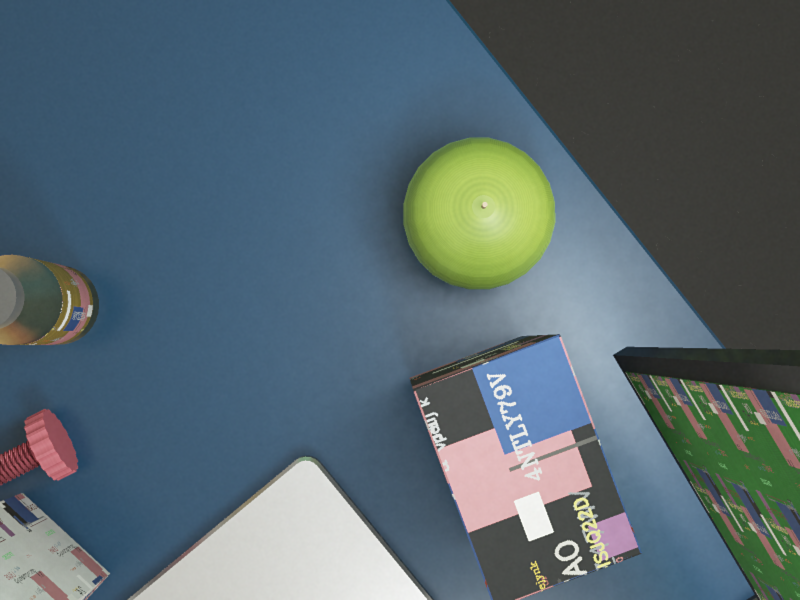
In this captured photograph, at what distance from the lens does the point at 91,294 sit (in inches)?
27.77

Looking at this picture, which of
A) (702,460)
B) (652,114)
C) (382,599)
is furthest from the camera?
(652,114)

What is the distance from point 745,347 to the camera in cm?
159.1

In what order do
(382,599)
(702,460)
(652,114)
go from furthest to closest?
(652,114)
(382,599)
(702,460)

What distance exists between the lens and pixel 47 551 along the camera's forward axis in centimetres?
66.8

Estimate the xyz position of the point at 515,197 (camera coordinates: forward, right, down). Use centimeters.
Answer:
(65.0, 5.9, -5.2)

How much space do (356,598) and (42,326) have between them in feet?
0.750

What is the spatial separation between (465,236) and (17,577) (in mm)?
275

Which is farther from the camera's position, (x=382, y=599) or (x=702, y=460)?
(x=382, y=599)

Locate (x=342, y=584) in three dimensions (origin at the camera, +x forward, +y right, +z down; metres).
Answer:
(0.704, -0.032, 0.157)

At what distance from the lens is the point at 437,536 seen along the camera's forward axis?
71.7 cm

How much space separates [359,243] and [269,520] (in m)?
0.163

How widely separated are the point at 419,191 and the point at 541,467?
17.9cm

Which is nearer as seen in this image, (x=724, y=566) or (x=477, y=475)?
(x=477, y=475)

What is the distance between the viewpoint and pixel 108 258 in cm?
72.2

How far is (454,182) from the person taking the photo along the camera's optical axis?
0.651 m

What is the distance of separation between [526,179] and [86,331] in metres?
0.261

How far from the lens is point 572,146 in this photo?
159.9cm

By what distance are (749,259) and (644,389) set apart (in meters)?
1.069

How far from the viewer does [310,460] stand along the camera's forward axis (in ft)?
2.318

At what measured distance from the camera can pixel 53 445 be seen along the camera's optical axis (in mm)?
682

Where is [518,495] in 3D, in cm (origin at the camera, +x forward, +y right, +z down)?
(54.8, 5.1, 8.4)
